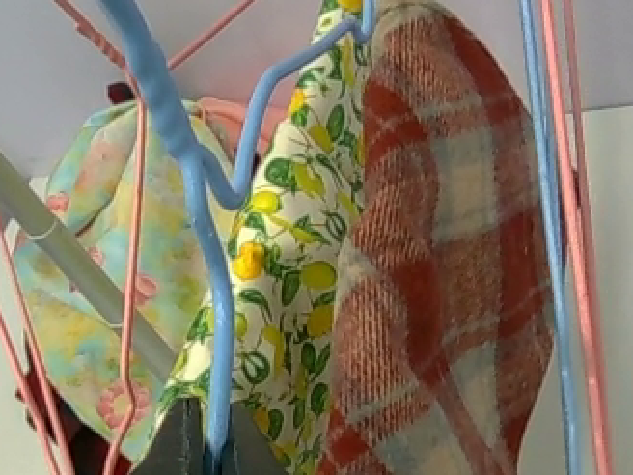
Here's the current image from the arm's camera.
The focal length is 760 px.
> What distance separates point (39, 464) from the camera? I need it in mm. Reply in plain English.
Seen from the camera, point (39, 464) lies at a depth of 790 mm.
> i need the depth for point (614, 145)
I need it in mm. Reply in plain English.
Judging by eye, point (614, 145) is 801 mm from the camera.
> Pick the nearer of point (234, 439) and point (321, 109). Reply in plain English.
The nearer to the camera, of point (234, 439) and point (321, 109), is point (234, 439).
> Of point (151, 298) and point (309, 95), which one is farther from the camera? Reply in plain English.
Given point (309, 95) and point (151, 298), the farther one from the lens is point (151, 298).
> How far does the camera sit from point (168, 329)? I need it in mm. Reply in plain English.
From the viewpoint of this photo, point (168, 329) is 643 mm away.
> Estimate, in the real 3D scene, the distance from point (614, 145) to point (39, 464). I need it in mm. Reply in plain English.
A string stretched from point (614, 145) to point (39, 464) would measure 689 mm.
